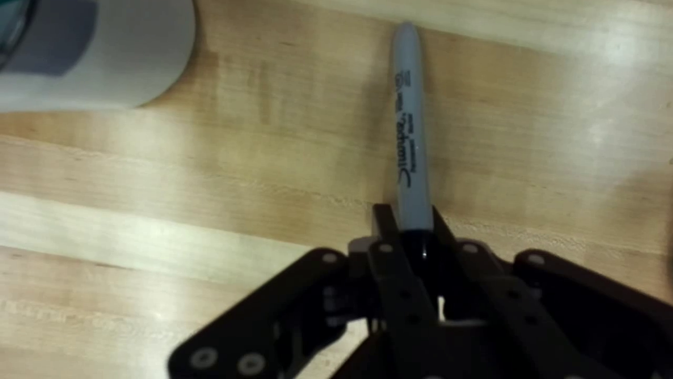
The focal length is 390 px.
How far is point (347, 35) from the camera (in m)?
0.168
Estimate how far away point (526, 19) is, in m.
0.167
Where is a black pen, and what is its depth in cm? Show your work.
Location: (413, 137)
Endpoints: (405, 22), (414, 230)
Apparent size = sqrt((414 - 405)**2 + (230 - 22)**2) = 208 px
Actual size ~ 8.9 cm
Distance from the camera = focal length * actual size / apparent size = 390 * 8.9 / 208 = 16.7 cm
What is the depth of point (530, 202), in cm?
18.4
